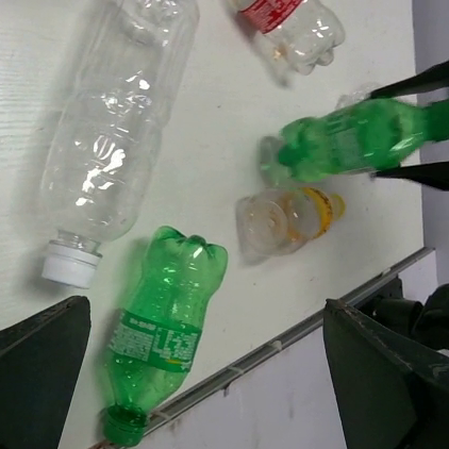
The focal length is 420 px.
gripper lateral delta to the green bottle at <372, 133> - Right by 12.7 cm
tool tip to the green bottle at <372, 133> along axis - 21.0 cm
